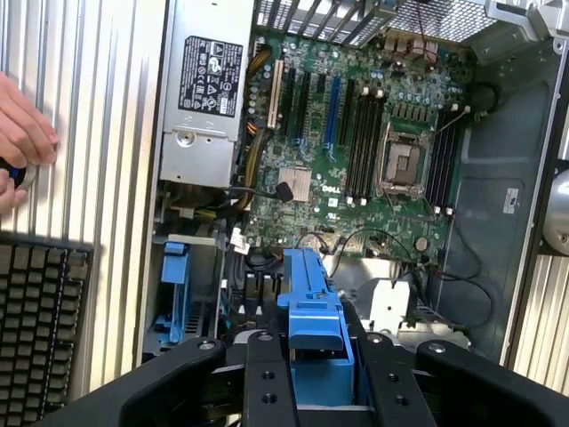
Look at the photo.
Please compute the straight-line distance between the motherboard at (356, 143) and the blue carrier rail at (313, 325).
41.4 centimetres

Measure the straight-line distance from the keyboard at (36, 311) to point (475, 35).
64.8 centimetres

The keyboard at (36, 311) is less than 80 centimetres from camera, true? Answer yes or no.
yes

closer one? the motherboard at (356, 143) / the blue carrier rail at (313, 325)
the blue carrier rail

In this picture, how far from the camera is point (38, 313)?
44.3 centimetres

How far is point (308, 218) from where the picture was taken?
49.9 centimetres

